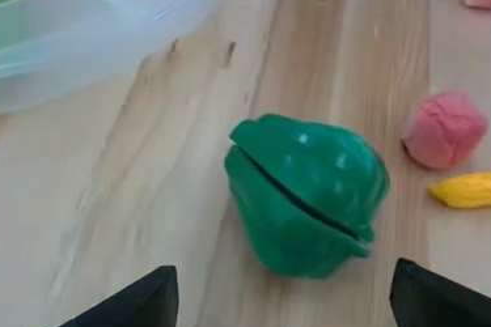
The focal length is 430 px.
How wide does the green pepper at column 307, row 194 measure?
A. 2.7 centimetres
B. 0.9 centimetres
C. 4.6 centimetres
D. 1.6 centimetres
C
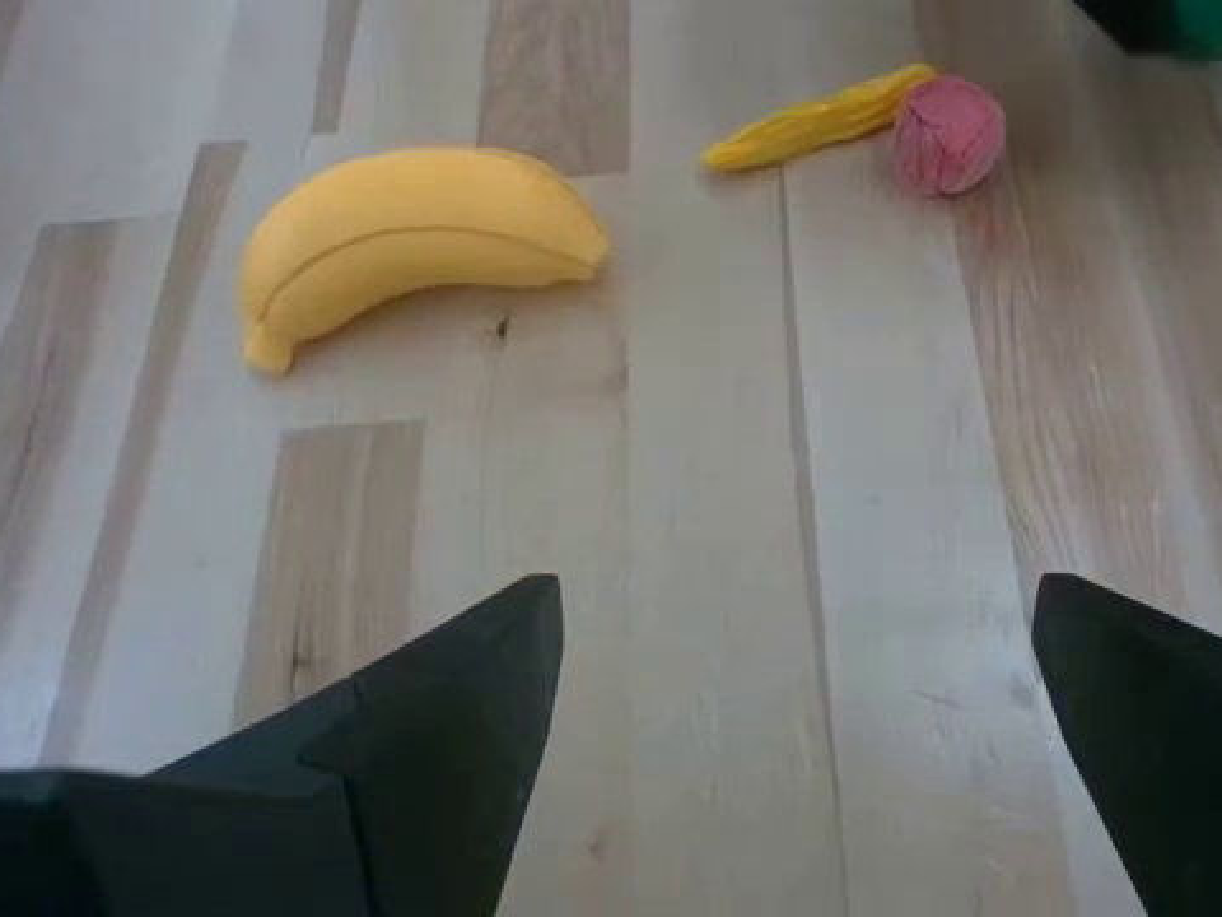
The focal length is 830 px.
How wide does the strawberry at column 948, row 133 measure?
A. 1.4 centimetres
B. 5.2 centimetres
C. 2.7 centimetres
C
